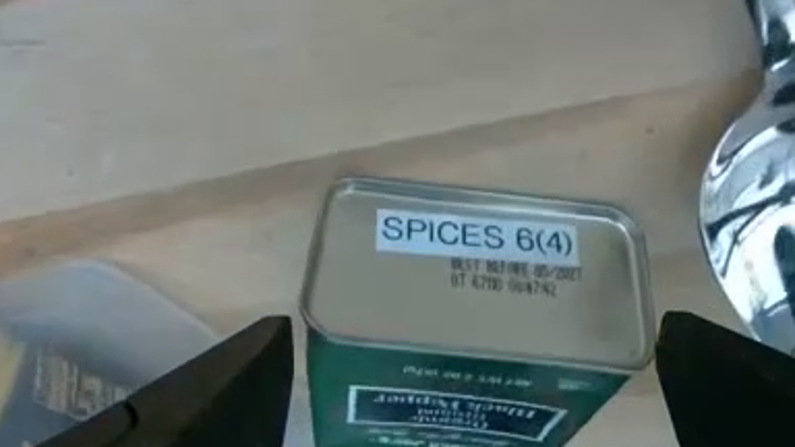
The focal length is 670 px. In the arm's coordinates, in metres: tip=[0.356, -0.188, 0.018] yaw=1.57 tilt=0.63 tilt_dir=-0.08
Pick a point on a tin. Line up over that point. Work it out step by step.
Tin: at (477, 325)
Going straight down, the gripper lands at: (477, 321)
Error right in the image ≈ -0.001 m
Error up in the image ≈ 0.000 m
Image right, in the arm's axes = (cos(yaw), sin(yaw)) = (cos(1.57), sin(1.57)) = (0.001, 1.000)
Image up, in the arm's axes = (-sin(yaw), cos(yaw)) = (-1.000, 0.001)
Move = error right × image right + error up × image up = -0.001 × (0.001, 1.000) + 0.000 × (-1.000, 0.001) = (0.000, -0.001) m
Target = tip + move = (0.356, -0.188) + (0.000, -0.001) = (0.356, -0.189) m
Distance to move = √(0.000² + (-0.001)²) = 0.001 m
Already lined up (within 0.02 m)? 0.001 < 0.02, so yes
